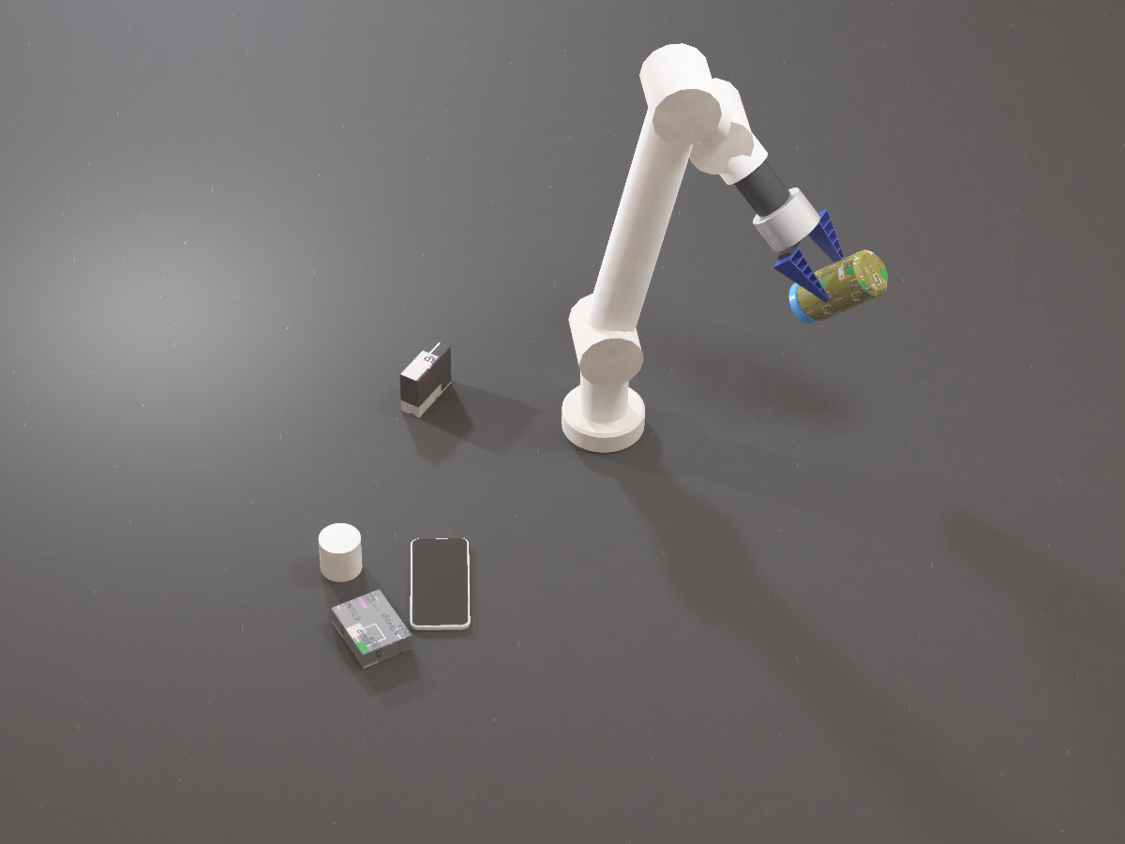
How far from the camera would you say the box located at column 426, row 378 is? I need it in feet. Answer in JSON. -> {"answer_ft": 12.0}
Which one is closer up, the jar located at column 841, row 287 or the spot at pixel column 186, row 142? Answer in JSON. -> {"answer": "jar located at column 841, row 287"}
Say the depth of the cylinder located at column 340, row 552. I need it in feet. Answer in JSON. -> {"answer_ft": 11.2}
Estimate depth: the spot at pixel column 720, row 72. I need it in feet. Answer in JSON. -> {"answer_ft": 14.0}
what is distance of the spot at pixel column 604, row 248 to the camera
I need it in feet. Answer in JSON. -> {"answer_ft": 12.9}
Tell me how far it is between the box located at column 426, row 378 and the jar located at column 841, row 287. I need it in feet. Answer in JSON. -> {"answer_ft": 1.9}
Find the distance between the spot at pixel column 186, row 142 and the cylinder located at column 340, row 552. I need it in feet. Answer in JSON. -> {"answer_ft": 3.1}
